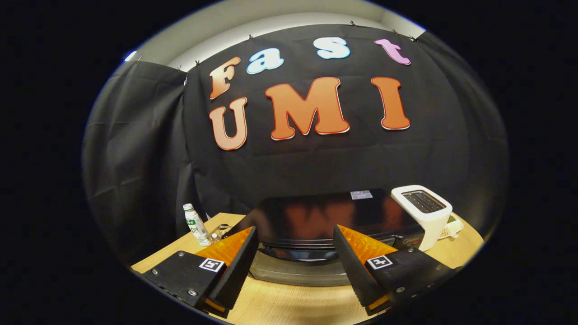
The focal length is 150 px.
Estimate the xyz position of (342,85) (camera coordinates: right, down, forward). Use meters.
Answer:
(0.205, -0.399, 0.500)

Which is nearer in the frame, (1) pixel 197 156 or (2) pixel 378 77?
(2) pixel 378 77

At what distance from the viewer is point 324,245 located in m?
0.16

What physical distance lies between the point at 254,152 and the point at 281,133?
0.529 ft

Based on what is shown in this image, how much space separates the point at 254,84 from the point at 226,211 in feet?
2.66

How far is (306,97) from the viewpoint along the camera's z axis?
54.9 centimetres

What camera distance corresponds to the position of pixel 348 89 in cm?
49.8

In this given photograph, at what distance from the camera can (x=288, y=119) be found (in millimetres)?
589

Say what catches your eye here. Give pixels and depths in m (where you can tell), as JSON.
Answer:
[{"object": "small white bottle", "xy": [195, 224], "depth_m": 0.336}, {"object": "black toaster oven", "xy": [316, 216]}, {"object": "glass door", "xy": [289, 273]}, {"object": "wooden table", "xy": [289, 302]}, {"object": "small plate", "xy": [453, 227]}, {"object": "white pop-up toaster", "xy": [424, 212]}]

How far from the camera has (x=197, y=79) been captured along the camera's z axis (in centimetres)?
69.8

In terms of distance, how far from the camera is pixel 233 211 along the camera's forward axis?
2.518 feet

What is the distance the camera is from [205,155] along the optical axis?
755mm

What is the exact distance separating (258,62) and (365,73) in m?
0.54

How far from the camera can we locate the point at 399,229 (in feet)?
0.48

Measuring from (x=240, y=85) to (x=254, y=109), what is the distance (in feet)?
0.67

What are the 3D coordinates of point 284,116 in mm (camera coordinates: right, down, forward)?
(-40, -251, 590)

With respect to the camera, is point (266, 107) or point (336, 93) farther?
point (266, 107)

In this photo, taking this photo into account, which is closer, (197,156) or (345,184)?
(345,184)
